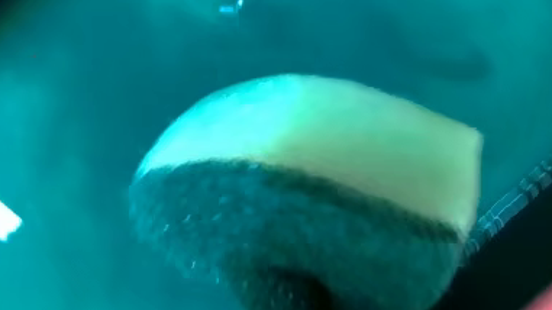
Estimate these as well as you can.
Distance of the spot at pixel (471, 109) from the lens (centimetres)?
16 cm.
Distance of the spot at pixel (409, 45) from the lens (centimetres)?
16 cm.
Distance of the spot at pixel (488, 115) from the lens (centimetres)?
16 cm.
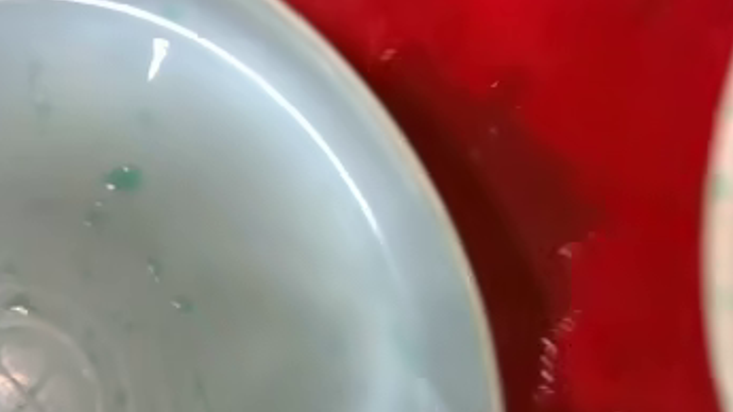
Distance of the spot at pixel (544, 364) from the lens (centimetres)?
12 cm.
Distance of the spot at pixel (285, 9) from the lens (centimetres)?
12 cm.
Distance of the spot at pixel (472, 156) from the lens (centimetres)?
12 cm.
